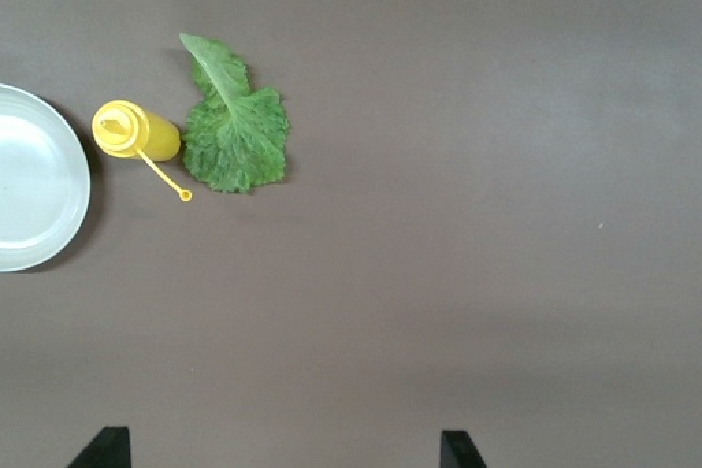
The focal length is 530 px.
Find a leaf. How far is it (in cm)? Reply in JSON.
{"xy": [237, 127], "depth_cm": 56.6}
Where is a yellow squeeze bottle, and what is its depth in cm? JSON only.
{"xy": [127, 132], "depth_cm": 43.4}
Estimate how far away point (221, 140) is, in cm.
57.0
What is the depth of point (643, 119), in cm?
61.0
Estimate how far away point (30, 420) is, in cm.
62.2
